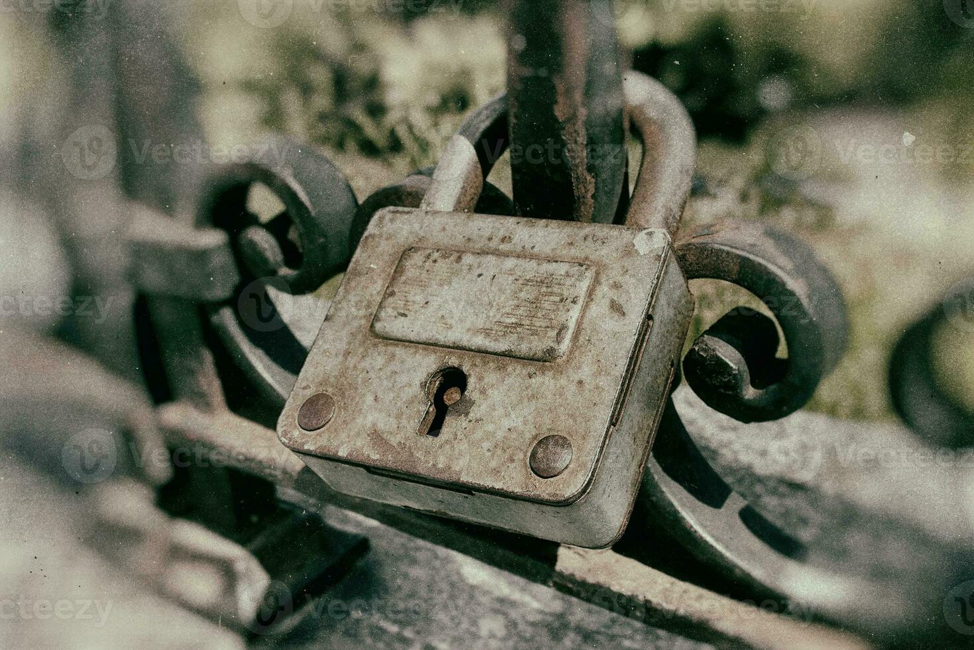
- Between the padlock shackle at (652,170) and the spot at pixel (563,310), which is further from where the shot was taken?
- the padlock shackle at (652,170)
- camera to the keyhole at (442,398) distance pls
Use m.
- approx. 0.22 m
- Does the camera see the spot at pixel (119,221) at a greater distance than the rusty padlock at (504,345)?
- yes
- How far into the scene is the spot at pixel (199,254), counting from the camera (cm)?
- approx. 32 cm
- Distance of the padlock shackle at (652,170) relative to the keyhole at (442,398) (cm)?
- approx. 7 cm
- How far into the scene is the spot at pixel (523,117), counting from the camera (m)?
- approx. 0.24 m
